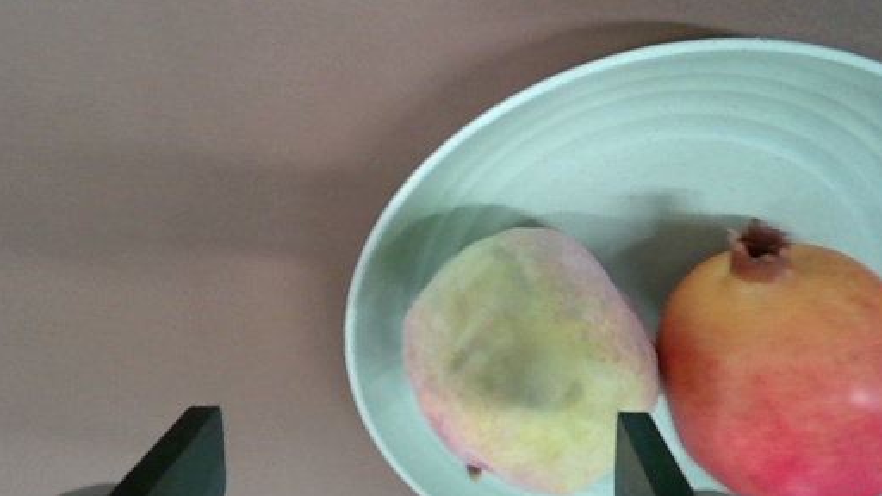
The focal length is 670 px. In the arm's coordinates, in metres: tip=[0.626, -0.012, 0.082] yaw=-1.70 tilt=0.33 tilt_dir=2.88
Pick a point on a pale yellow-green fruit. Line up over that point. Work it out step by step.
Pale yellow-green fruit: at (529, 359)
Going straight down, the gripper lands at: (434, 351)
Error right in the picture: about 0.027 m
Error up in the picture: about 0.004 m
Picture right, in the arm's axes = (cos(yaw), sin(yaw)) = (cos(-1.70), sin(-1.70)) = (-0.129, -0.992)
Picture up, in the arm's axes = (-sin(yaw), cos(yaw)) = (0.992, -0.129)
Move = error right * picture right + error up * picture up = 0.027 * (-0.129, -0.992) + 0.004 * (0.992, -0.129) = (0.000, -0.027) m
Goal = tip + move = (0.626, -0.012) + (0.000, -0.027) = (0.626, -0.039) m
Distance to move = sqrt(0.000^2 + (-0.027)^2) = 0.027 m
Lined up already (within 0.02 m)? 0.027 >= 0.02, so no
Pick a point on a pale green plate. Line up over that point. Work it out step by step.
Pale green plate: at (689, 138)
Going straight down, the gripper lands at: (434, 351)
Error right in the picture: about 0.079 m
Error up in the picture: about 0.047 m
Picture right, in the arm's axes = (cos(yaw), sin(yaw)) = (cos(-1.70), sin(-1.70)) = (-0.129, -0.992)
Picture up, in the arm's axes = (-sin(yaw), cos(yaw)) = (0.992, -0.129)
Move = error right * picture right + error up * picture up = 0.079 * (-0.129, -0.992) + 0.047 * (0.992, -0.129) = (0.036, -0.084) m
Goal = tip + move = (0.626, -0.012) + (0.036, -0.084) = (0.662, -0.096) m
Distance to move = sqrt(0.036^2 + (-0.084)^2) = 0.091 m
Lined up already (within 0.02 m)? 0.091 >= 0.02, so no
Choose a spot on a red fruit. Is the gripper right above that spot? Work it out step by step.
Red fruit: at (798, 374)
Going straight down, the gripper lands at: (434, 351)
Error right in the picture: about 0.098 m
Error up in the picture: about 0.003 m
Picture right, in the arm's axes = (cos(yaw), sin(yaw)) = (cos(-1.70), sin(-1.70)) = (-0.129, -0.992)
Picture up, in the arm's axes = (-sin(yaw), cos(yaw)) = (0.992, -0.129)
Move = error right * picture right + error up * picture up = 0.098 * (-0.129, -0.992) + 0.003 * (0.992, -0.129) = (-0.010, -0.098) m
Goal = tip + move = (0.626, -0.012) + (-0.010, -0.098) = (0.616, -0.110) m
Distance to move = sqrt((-0.010)^2 + (-0.098)^2) = 0.099 m
Lined up (within 0.02 m)? 0.099 >= 0.02, so no
